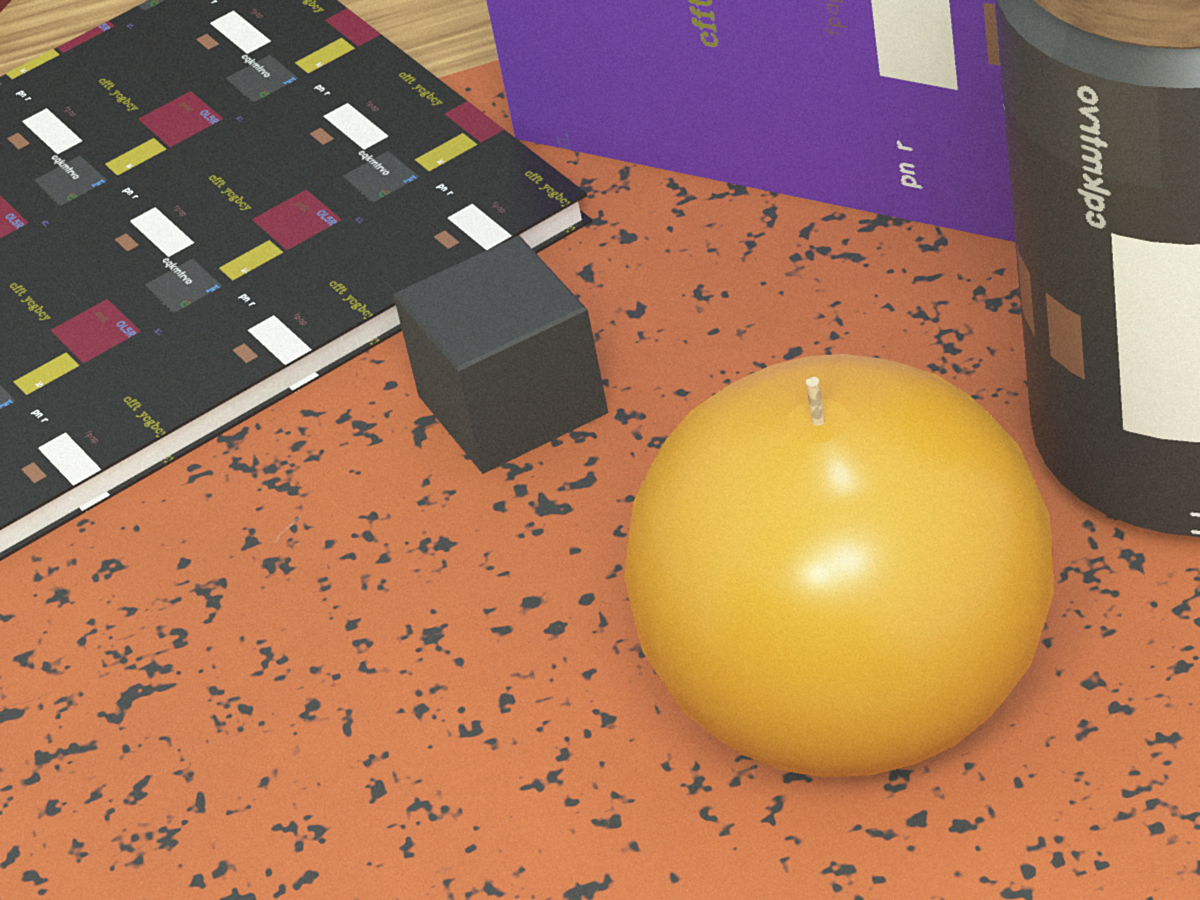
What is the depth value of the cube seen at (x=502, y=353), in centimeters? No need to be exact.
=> approx. 74 centimetres
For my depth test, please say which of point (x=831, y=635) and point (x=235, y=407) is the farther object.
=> point (x=235, y=407)
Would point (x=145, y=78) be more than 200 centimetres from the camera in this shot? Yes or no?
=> no
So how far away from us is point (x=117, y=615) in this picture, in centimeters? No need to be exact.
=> approx. 74 centimetres
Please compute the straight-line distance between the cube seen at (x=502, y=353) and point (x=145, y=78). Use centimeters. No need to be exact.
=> approx. 18 centimetres
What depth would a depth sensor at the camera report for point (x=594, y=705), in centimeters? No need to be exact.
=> approx. 70 centimetres
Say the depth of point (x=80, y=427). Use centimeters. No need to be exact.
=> approx. 78 centimetres
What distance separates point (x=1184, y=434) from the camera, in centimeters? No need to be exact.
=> approx. 69 centimetres
